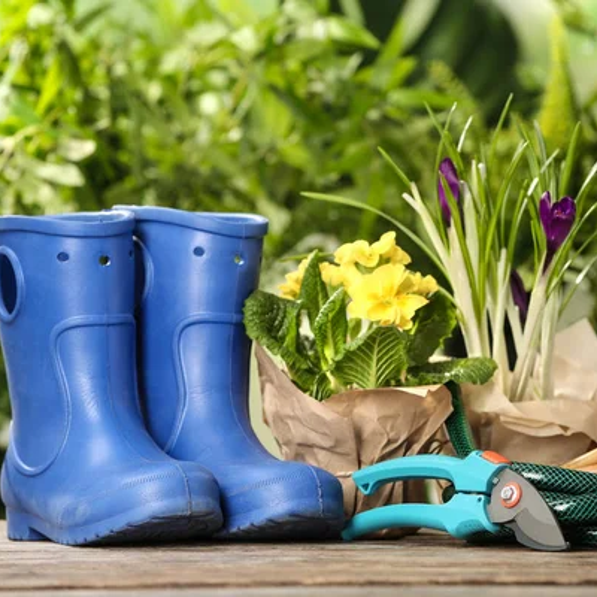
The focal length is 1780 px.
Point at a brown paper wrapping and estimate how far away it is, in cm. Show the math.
Pixel: (354, 430)
Endpoints: (263, 408), (438, 449)
Span in the image = sqrt((438 - 263)**2 + (449 - 408)**2) = 180 px
Physical span ~ 15.3 cm
Distance from the camera = focal length * physical span / span in the image = 1780 * 15.3 / 180 = 151.3 cm
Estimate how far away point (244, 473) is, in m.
1.479
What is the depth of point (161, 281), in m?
1.576
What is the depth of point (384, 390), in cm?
149.3
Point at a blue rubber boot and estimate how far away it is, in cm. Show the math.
Pixel: (82, 391)
Endpoints: (41, 218), (118, 541)
Span in the image = sqrt((118 - 41)**2 + (541 - 218)**2) = 332 px
Physical span ~ 28.4 cm
Distance from the camera = focal length * physical span / span in the image = 1780 * 28.4 / 332 = 152.3 cm
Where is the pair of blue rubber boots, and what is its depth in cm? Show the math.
Pixel: (139, 382)
Endpoints: (61, 215), (208, 535)
Span in the image = sqrt((208 - 61)**2 + (535 - 215)**2) = 352 px
Physical span ~ 30.2 cm
Distance from the camera = focal length * physical span / span in the image = 1780 * 30.2 / 352 = 152.7 cm
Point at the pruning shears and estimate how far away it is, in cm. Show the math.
Pixel: (467, 505)
Endpoints: (357, 487), (551, 511)
Span in the image = sqrt((551 - 357)**2 + (511 - 487)**2) = 195 px
Physical span ~ 15.5 cm
Distance from the camera = focal length * physical span / span in the image = 1780 * 15.5 / 195 = 141.5 cm
